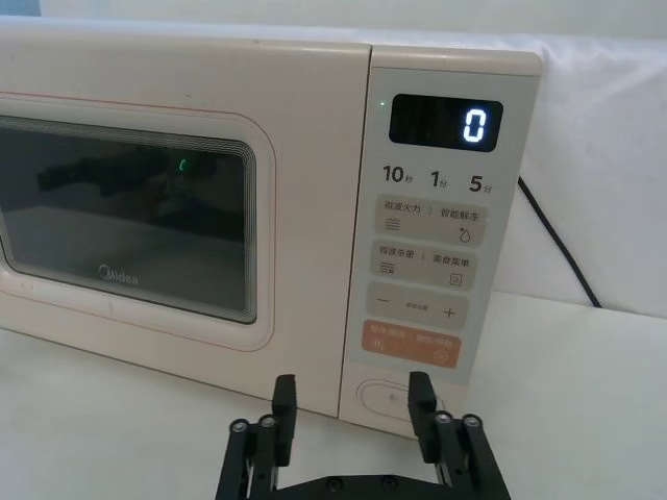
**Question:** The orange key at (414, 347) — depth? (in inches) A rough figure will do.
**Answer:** Its depth is about 10 inches.

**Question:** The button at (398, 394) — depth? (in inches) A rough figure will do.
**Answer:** Its depth is about 11 inches.

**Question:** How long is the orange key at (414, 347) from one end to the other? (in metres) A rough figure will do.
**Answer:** It's 0.06 metres long.

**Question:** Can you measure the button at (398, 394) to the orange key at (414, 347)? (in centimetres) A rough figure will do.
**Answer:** Roughly 4 centimetres in a straight line.

